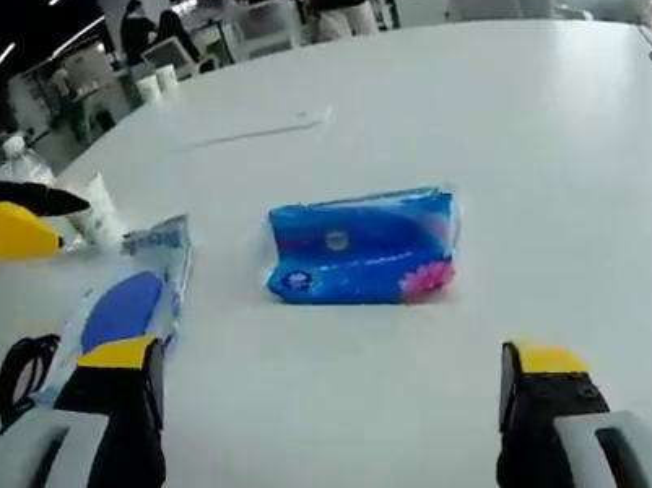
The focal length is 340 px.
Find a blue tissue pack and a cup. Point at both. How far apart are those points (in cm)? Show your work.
Blue tissue pack: at (379, 246), depth: about 24.1 cm
Cup: at (166, 74), depth: about 102.4 cm
Gap across the image: about 73.6 cm
Depth gap = 102.4 - 24.1 = 78.3 cm
Total distance = sqrt(gap across the image^2 + depth gap^2) = sqrt(73.6^2 + 78.3^2) = 107.5 cm
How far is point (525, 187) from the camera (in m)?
0.262
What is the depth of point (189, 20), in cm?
312.8
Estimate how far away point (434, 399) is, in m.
0.152
